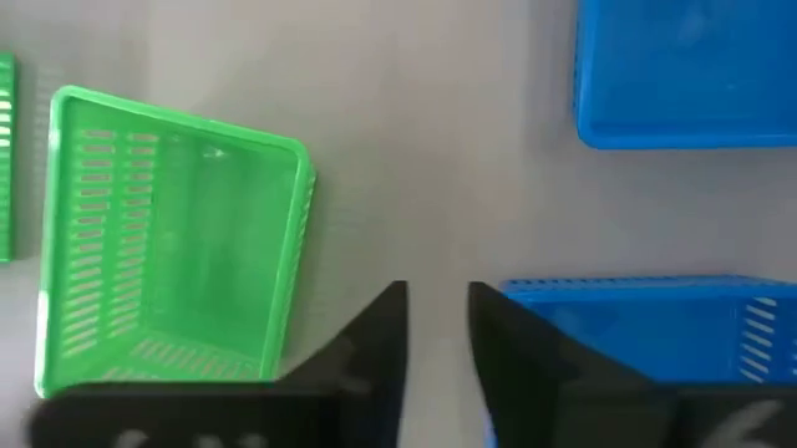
Operator: To open up space between the gripper and the green basket at [181, 188], which way should the gripper move sideways?
Robot: right
Operator: Should the gripper move to the right or to the left in order to line up with the blue basket at [688, 64]?
Robot: right
Operator: If the robot picked up the green basket at [181, 188], which way would it have to carry it in the image to reach the blue basket at [688, 64], down or up?
Robot: up
